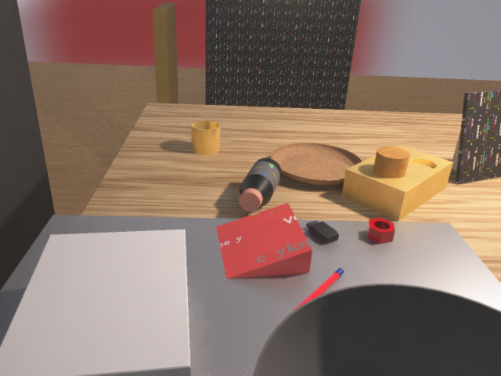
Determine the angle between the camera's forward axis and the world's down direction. About 63 degrees.
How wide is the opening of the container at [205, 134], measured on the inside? About 4.9 centimeters.
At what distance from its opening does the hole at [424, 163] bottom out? About 0.7 centimeters.
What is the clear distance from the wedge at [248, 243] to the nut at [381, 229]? About 9.7 centimeters.
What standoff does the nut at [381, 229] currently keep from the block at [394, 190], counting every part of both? About 4.4 centimeters.
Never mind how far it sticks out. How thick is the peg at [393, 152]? About 4.7 centimeters.
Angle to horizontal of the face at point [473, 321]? About 74 degrees.
